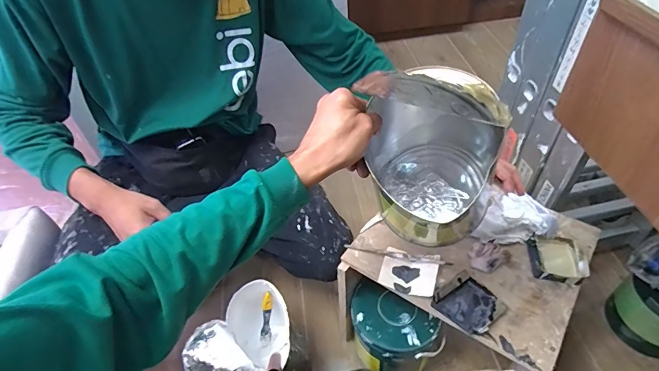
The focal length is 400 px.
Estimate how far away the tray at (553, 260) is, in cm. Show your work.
Edges: (527, 253), (588, 263)
Real size across the view ≈ 10.2 cm
Size in pixels = √((588 − 527)² + (263 − 253)²) = 62 px
Distance from the camera = focal length × real size ÷ size in pixels = 400 × 10.2 ÷ 62 = 65.8 cm
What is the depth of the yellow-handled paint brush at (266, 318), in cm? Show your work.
Edges: (267, 291), (265, 345)
Real size across the view ≈ 11.9 cm
Size in pixels = √((267 − 265)² + (345 − 291)²) = 54 px
Distance from the camera = focal length × real size ÷ size in pixels = 400 × 11.9 ÷ 54 = 88.1 cm
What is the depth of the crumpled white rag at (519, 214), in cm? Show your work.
Edges: (472, 231), (557, 230)
Real size across the view ≈ 15.4 cm
Size in pixels = √((557 − 472)² + (231 − 230)²) = 85 px
Distance from the camera = focal length × real size ÷ size in pixels = 400 × 15.4 ÷ 85 = 72.5 cm
